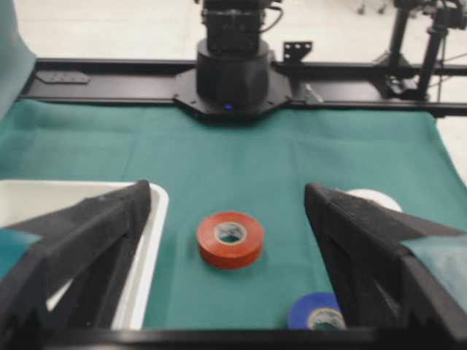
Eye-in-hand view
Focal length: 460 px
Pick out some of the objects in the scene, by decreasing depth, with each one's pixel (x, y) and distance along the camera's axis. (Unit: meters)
- white plastic bin: [20, 200]; 0.557 m
- red tape roll: [230, 240]; 0.542 m
- blue tape roll: [319, 310]; 0.443 m

